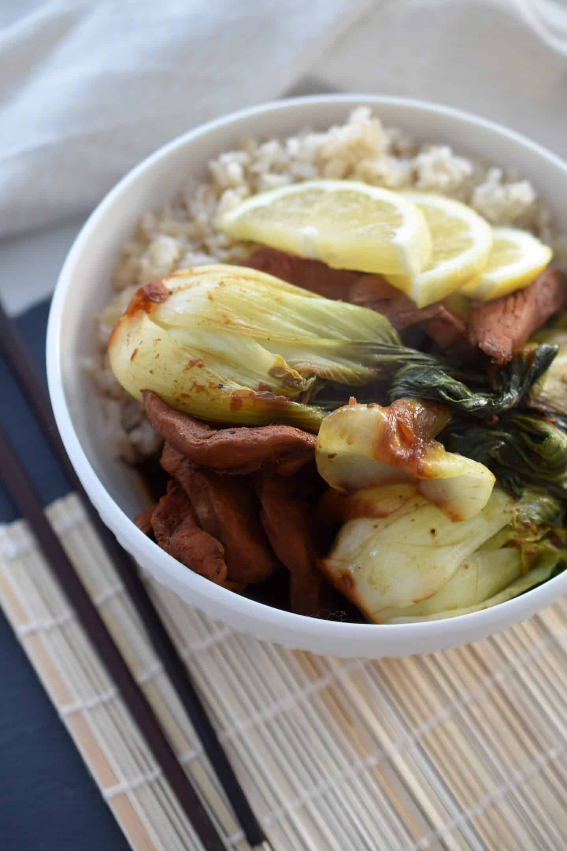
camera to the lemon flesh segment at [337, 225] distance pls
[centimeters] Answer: 33.8 centimeters
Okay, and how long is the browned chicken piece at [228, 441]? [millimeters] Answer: 44 millimeters
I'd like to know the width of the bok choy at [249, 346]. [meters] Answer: 0.043 meters
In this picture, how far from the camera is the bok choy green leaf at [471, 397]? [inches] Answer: 12.1 inches
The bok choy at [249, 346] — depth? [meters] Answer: 0.305 meters
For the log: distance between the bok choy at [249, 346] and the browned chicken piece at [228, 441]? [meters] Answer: 0.031 meters
